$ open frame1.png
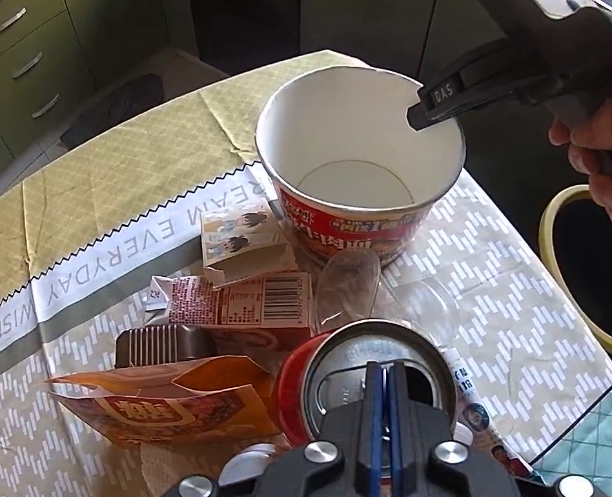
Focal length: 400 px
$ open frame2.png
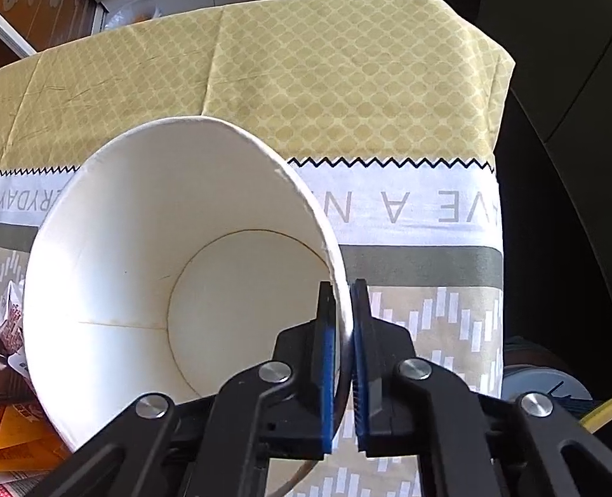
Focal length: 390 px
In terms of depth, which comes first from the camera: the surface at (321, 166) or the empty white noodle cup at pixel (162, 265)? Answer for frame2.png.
The empty white noodle cup at pixel (162, 265)

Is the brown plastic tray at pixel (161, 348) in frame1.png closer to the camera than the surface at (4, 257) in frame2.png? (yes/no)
Yes

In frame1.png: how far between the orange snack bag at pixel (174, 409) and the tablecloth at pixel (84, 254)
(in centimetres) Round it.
Around 23 cm

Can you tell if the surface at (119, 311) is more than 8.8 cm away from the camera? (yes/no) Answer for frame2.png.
Yes

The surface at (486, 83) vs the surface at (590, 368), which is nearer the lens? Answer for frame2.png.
The surface at (486, 83)

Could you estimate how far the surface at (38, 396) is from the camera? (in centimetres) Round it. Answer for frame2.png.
Around 12 cm

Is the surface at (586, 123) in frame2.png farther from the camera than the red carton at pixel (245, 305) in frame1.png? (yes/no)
Yes

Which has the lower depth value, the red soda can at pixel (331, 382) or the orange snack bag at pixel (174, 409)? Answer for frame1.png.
The red soda can

